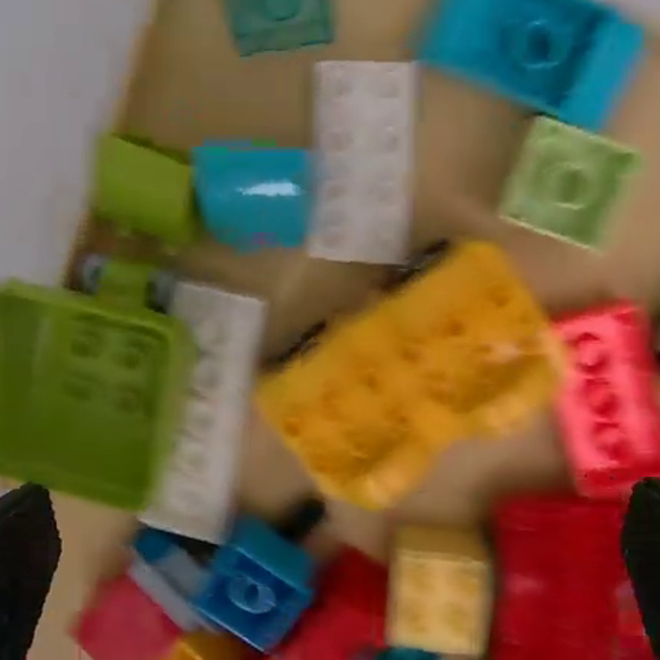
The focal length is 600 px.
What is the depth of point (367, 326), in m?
0.194
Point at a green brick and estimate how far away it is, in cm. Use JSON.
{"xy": [567, 182], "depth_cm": 18.1}
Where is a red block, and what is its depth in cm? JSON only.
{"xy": [619, 437], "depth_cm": 20.6}
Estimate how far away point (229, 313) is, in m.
0.212
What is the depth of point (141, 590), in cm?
23.3
